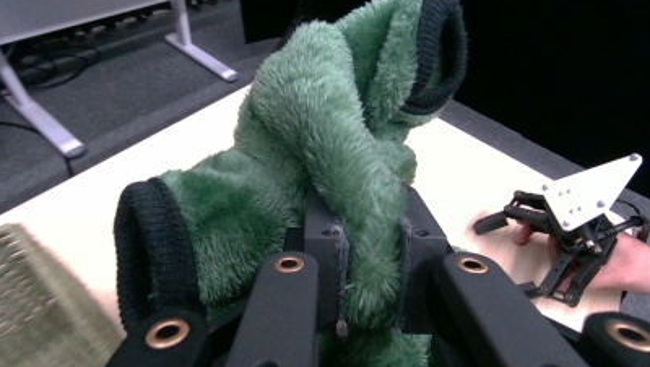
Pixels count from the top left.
**Question:** What is the direct line distance between the surface at (148, 65) and the green fleece located at (342, 169)? Reply in plain English.
**Answer:** About 1.952 m.

**Question:** Identify the one closer to the camera: the green fleece located at (342, 169) or the surface at (96, 47). Reply in plain English.
**Answer:** Closer: the green fleece located at (342, 169)

**Question:** How far into the scene is the surface at (124, 161), counting from the camera? Reply in plain English.
**Answer:** It's about 0.458 m away.

**Question:** Can you tell me whether the surface at (220, 332) or the surface at (148, 65) is closer to the camera? Reply in plain English.
**Answer:** Looks like the surface at (220, 332).

**Question:** Which is more close to camera, the surface at (631, 83) or the surface at (473, 94)? Reply in plain English.
**Answer:** The surface at (631, 83) is closer.

**Question:** If I drew a straight line from the surface at (124, 161) to the surface at (473, 94), how long would it be? Reply in plain English.
**Answer:** Roughly 0.905 m in a straight line.

**Question:** what depth is the surface at (233, 8) at
Reply in plain English.
**Answer:** I'd estimate 2.254 m.

**Question:** Estimate the true distance between the surface at (631, 83) and the surface at (233, 8). Reply in plain English.
**Answer:** Approximately 2.164 m.

